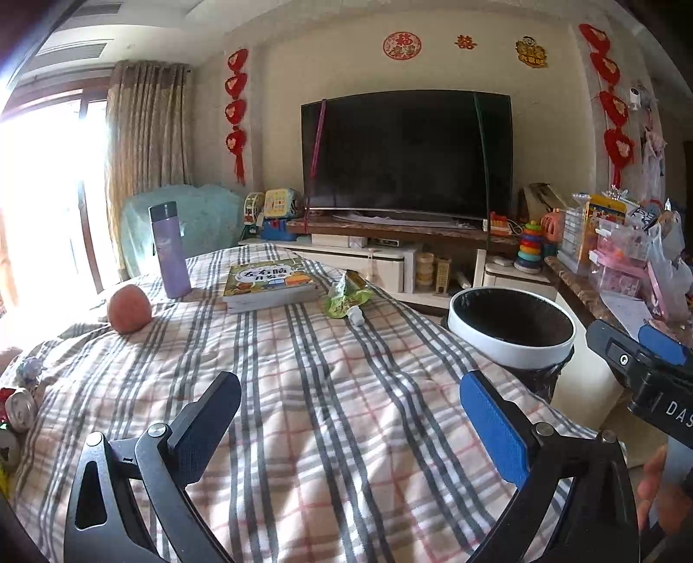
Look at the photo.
By my estimate, the spot at column 244, row 271 is 51.7 cm from the camera.
By my estimate, the spot at column 409, row 79 is 119.7 cm from the camera.
By my estimate, the spot at column 233, row 86 is 146.5 cm from the camera.
